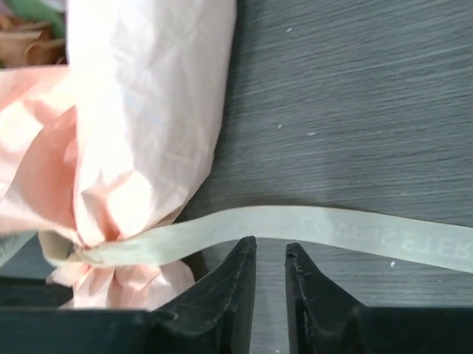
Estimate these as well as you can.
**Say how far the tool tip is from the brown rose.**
20.0 cm

